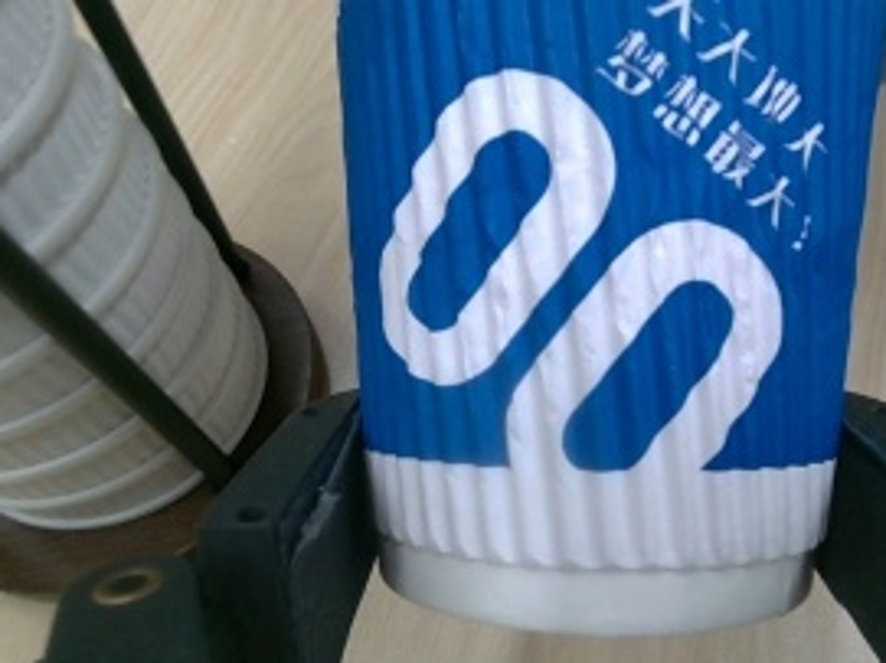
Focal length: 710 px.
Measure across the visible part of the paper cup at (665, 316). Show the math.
Actual span ≈ 4.8 cm
Edges: (357, 316), (848, 316)
Apparent span = 848 - 357 = 491 px
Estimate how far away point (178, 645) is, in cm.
5.5
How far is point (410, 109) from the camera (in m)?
0.062
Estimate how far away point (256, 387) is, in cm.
18.0
